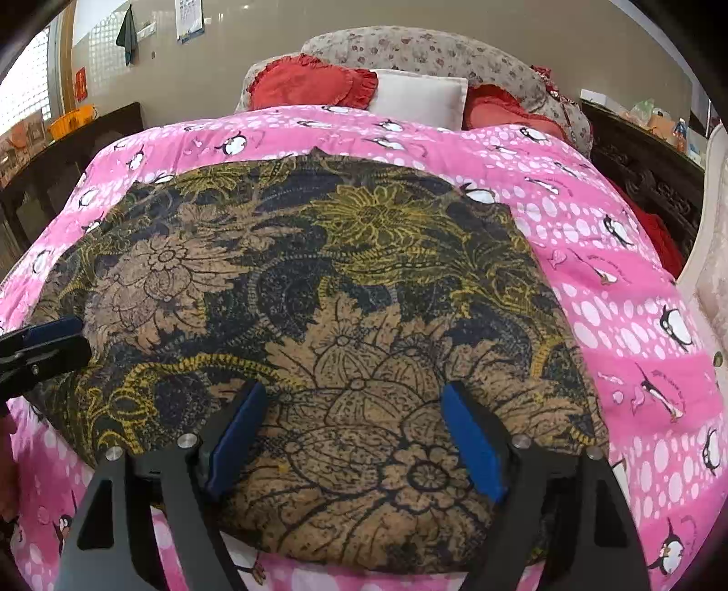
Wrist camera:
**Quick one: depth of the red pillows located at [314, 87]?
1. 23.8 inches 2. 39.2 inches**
1.

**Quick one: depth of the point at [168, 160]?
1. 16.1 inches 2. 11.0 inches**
2.

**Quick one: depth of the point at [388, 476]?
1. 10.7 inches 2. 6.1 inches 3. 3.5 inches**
3.

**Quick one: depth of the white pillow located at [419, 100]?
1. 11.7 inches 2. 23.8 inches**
2.

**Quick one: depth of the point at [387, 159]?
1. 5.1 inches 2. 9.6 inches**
2.

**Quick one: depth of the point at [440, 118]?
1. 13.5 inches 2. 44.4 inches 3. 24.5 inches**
3.

